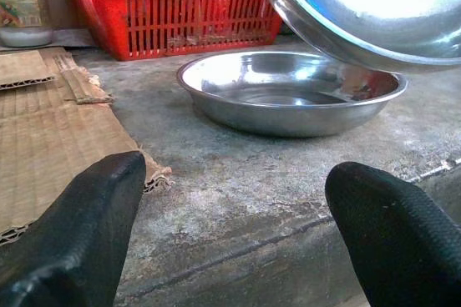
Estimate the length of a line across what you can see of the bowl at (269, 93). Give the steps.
Physical size ~ 12.4 cm
Edge pixels: (188, 91), (394, 97)
Apparent size = sqrt((394 - 188)**2 + (97 - 91)**2) = 206 px
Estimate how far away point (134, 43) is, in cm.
42.1
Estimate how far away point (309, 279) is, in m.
0.161
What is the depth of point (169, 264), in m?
0.125
